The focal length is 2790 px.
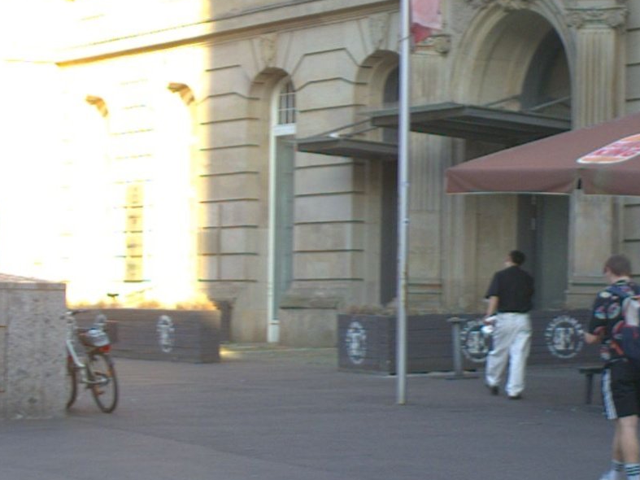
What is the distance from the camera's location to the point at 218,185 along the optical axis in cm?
5107

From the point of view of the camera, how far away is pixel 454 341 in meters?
34.8

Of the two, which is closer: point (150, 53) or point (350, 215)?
point (350, 215)

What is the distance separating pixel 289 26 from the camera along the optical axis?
4740cm

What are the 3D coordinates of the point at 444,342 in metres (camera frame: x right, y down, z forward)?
(1.55, 1.28, 34.79)

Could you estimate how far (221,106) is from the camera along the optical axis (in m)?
51.3

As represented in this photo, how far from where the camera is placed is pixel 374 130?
42772 mm

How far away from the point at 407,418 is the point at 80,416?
310cm

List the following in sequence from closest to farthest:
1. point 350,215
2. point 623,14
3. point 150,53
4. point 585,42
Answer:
1. point 623,14
2. point 585,42
3. point 350,215
4. point 150,53

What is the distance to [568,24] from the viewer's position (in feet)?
131

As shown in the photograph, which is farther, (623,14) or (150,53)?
(150,53)

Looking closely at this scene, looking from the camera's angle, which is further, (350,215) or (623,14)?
(350,215)

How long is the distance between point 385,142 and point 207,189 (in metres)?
9.01

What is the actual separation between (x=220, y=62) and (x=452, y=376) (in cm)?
1780

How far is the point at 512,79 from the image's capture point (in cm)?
4021

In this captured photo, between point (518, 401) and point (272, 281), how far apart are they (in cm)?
1964

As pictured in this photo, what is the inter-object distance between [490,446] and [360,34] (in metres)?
22.2

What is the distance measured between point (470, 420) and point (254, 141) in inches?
897

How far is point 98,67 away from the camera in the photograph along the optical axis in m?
55.1

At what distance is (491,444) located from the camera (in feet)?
78.7

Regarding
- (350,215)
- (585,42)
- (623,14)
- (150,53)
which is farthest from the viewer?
(150,53)

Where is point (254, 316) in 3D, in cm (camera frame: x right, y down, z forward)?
(-112, 132, 4785)

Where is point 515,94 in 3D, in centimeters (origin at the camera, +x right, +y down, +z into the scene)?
(281, -208, 4032)
